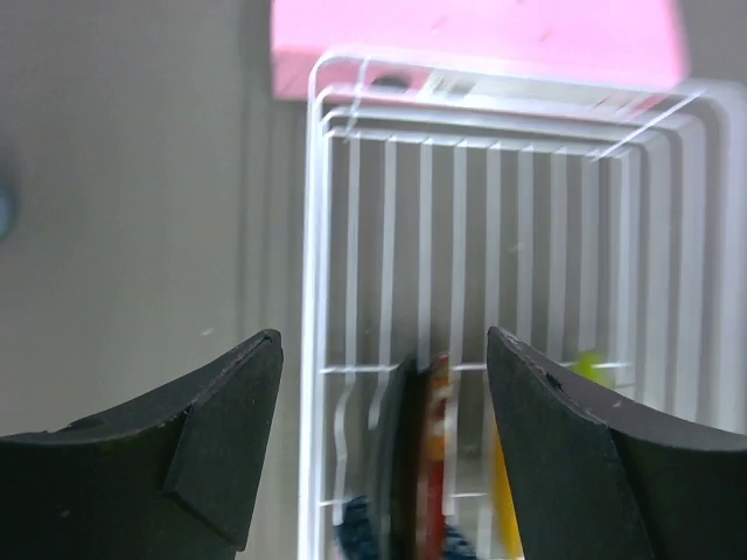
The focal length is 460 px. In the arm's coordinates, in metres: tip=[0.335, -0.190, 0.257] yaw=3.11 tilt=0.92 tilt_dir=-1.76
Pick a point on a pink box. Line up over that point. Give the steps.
Pink box: pixel (602, 41)
Going straight down, the gripper lands at: (329, 313)
Error right in the picture ~ 0.206 m
Error up in the picture ~ 0.212 m
Picture right, in the arm's axes = (cos(yaw), sin(yaw)) = (cos(3.11), sin(3.11)) = (-1.000, 0.032)
Picture up, in the arm's axes = (-sin(yaw), cos(yaw)) = (-0.032, -1.000)
Move = error right * picture right + error up * picture up = 0.206 * (-1.000, 0.032) + 0.212 * (-0.032, -1.000) = (-0.213, -0.205) m
New position = tip + move = (0.335, -0.190) + (-0.213, -0.205) = (0.122, -0.395) m
Distance to move = sqrt((-0.213)**2 + (-0.205)**2) = 0.296 m
Already lined up (within 0.02 m)? 0.296 >= 0.02, so no
